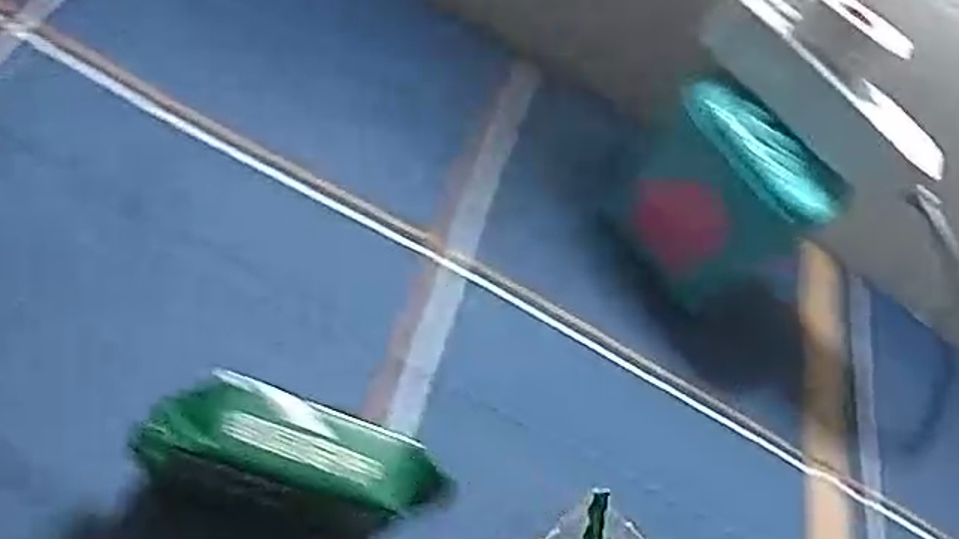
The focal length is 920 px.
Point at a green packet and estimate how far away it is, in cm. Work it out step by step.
Location: (226, 435)
Edge pixels: (280, 503), (303, 399)
Size in pixels = sqrt((303 - 280)**2 + (503 - 399)**2) = 107 px
Real size ~ 2.9 cm
Distance from the camera = focal length * real size / size in pixels = 920 * 2.9 / 107 = 24.9 cm
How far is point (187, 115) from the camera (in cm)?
31.5
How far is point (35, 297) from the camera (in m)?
0.249
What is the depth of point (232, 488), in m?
0.241
